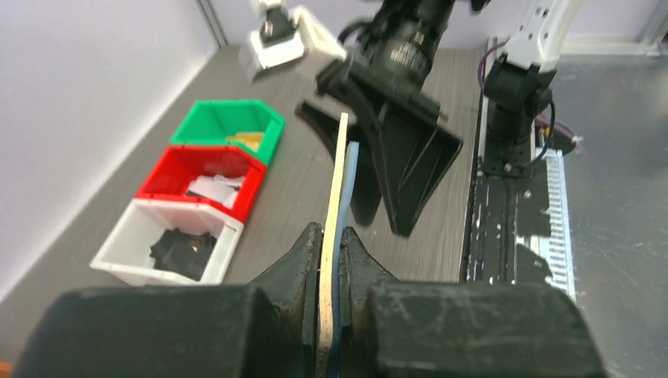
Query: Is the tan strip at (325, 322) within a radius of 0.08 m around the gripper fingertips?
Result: Yes
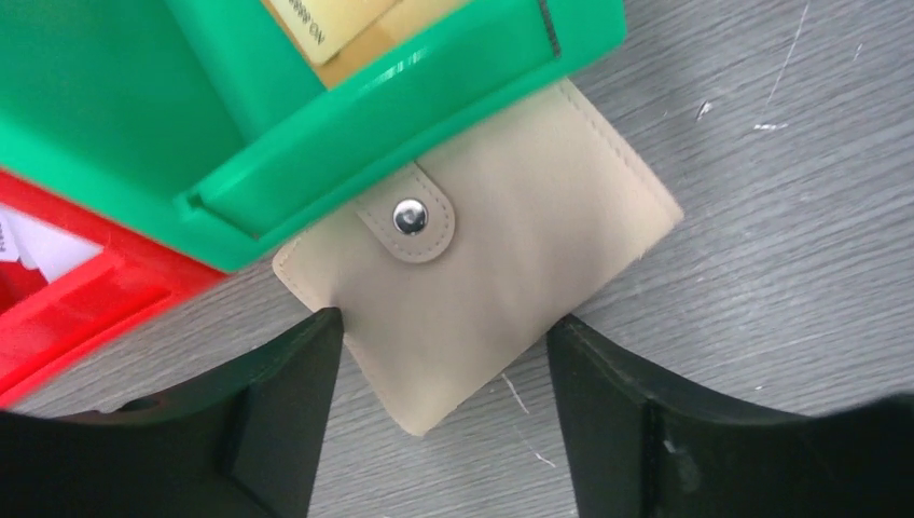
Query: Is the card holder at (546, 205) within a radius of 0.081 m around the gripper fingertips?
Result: Yes
